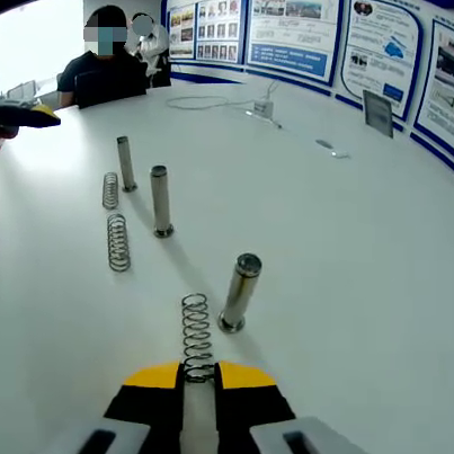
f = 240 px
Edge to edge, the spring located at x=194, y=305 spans 16 mm.
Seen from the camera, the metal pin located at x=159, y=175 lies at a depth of 150 mm.
